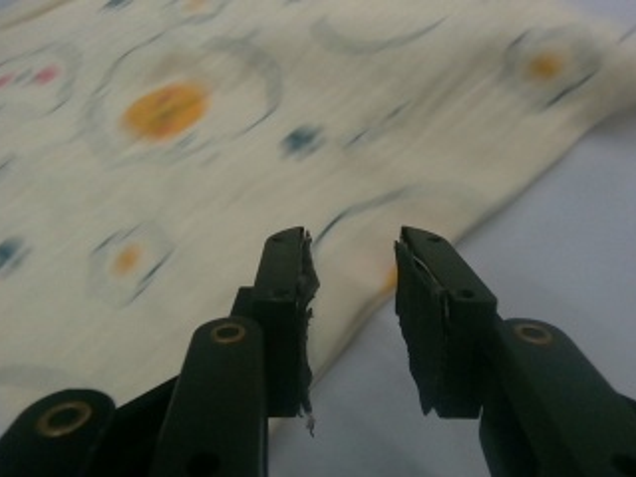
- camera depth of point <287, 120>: 7.4 inches
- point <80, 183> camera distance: 7.2 inches
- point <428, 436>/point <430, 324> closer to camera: Point <430, 324>
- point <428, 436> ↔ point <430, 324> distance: 2.4 inches
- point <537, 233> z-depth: 5.8 inches
